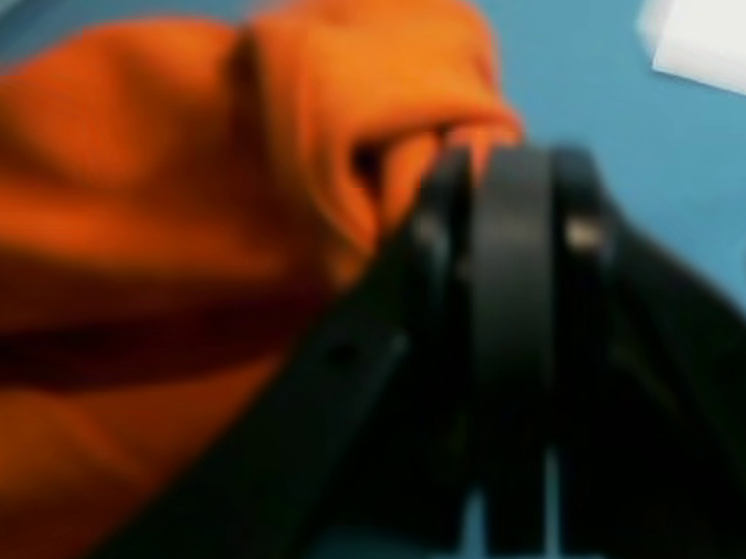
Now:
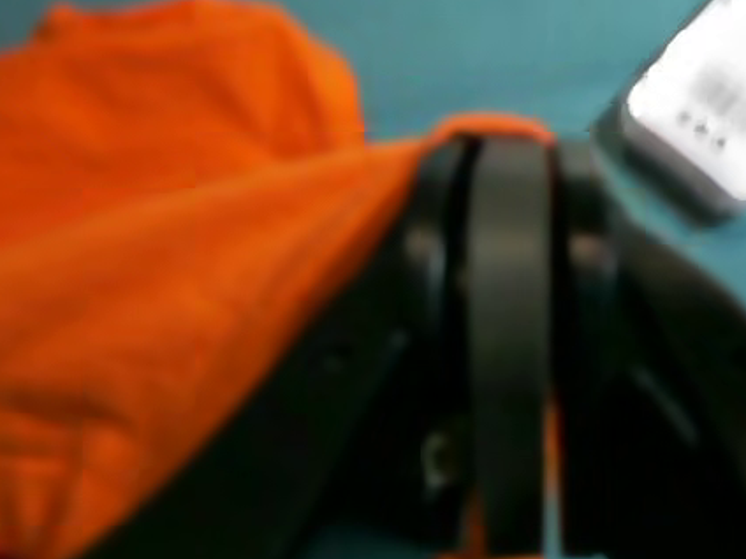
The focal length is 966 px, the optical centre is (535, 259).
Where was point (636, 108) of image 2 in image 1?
out of view
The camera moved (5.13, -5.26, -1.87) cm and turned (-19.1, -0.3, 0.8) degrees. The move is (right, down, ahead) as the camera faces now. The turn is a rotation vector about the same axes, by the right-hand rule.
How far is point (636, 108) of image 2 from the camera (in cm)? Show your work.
In image 1: out of view, so can't triangulate
Depth: about 27.9 cm
